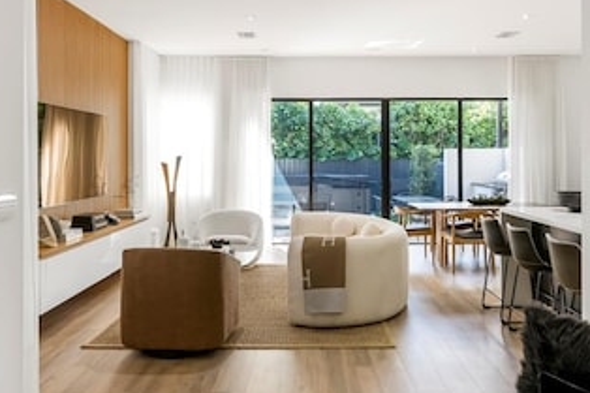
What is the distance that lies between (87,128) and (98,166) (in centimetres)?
52

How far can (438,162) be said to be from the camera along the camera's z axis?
7.97 metres

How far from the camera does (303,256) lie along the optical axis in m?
4.28

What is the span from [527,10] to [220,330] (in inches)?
162

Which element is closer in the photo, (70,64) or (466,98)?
(70,64)

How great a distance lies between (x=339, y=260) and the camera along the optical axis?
429 centimetres

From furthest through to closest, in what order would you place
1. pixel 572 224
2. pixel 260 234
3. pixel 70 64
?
pixel 260 234 > pixel 70 64 > pixel 572 224

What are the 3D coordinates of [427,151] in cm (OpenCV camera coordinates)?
(190, -66, 796)

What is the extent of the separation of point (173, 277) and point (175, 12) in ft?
9.57

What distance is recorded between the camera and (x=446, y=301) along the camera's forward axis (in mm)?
5135

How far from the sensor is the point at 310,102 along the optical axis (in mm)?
7918

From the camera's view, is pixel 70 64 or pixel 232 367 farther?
pixel 70 64

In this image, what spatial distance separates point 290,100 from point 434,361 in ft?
16.4

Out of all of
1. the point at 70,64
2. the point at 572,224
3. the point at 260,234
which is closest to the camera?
the point at 572,224

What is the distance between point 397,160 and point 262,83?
221 cm

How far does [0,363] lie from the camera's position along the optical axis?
221cm

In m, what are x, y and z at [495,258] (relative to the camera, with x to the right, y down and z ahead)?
(2.45, 0.74, 6.88)

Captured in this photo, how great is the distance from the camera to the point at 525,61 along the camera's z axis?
25.1 ft

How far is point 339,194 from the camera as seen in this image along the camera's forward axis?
8048mm

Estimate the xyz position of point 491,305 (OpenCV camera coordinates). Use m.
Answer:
(1.74, 0.95, 5.00)

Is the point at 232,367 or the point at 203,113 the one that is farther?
the point at 203,113

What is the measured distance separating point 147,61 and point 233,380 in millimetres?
4957

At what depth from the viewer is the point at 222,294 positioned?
372 centimetres
